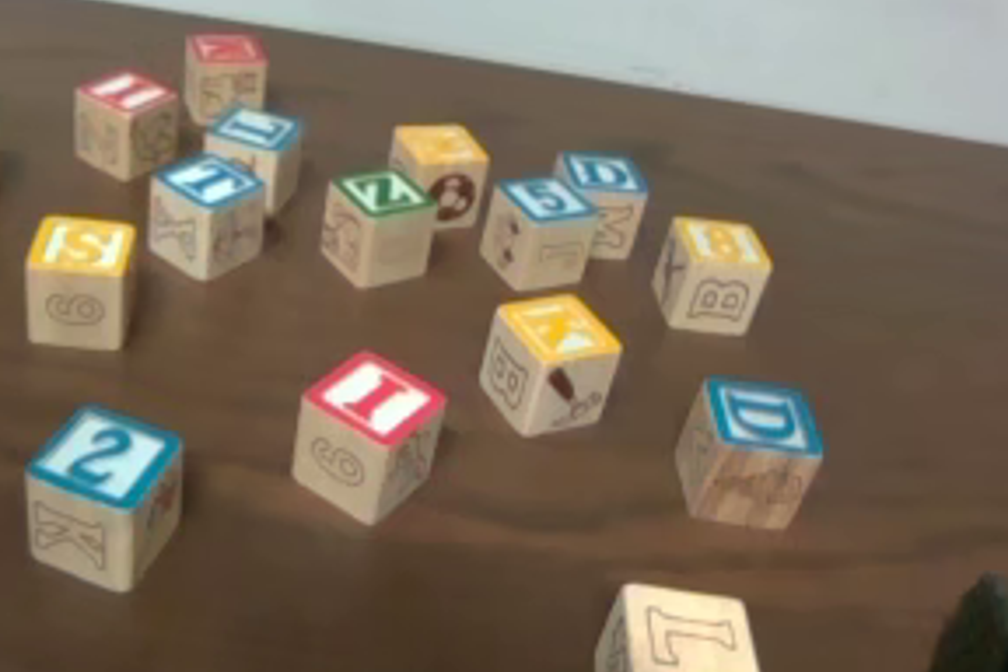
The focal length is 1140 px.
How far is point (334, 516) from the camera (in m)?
0.318
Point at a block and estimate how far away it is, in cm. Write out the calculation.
Pixel: (110, 467)
Endpoints: (72, 571), (132, 422)
Size in the image = √((132 - 72)² + (571 - 422)²) = 161 px
Physical size ≈ 4.0 cm
Distance from the camera = focal length × physical size / size in the image = 1140 × 4.0 / 161 = 28.3 cm
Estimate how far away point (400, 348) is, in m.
0.384
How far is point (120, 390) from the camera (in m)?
0.349
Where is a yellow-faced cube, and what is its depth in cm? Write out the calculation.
Pixel: (85, 246)
Endpoints: (80, 218), (80, 348)
Size in the image = 348 - 218 = 130 px
Physical size ≈ 4.1 cm
Distance from the camera = focal length × physical size / size in the image = 1140 × 4.1 / 130 = 36.0 cm
